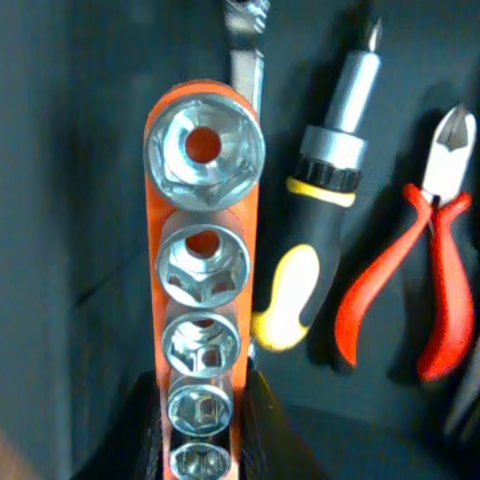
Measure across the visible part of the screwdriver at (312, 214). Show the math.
Real span: about 12.5 cm
Edges: (265, 348), (381, 25)
Span in the image = sqrt((381 - 265)^2 + (348 - 25)^2) = 343 px
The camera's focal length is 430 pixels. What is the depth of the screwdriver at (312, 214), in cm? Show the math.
Distance = focal length * real span / span in the image = 430 * 12.5 / 343 = 15.7 cm
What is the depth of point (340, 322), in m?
0.179
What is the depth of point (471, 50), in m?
0.141
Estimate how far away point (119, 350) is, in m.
0.227
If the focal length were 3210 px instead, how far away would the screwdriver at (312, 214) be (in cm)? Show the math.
Distance = focal length * real span / span in the image = 3210 * 12.5 / 343 = 117.0 cm
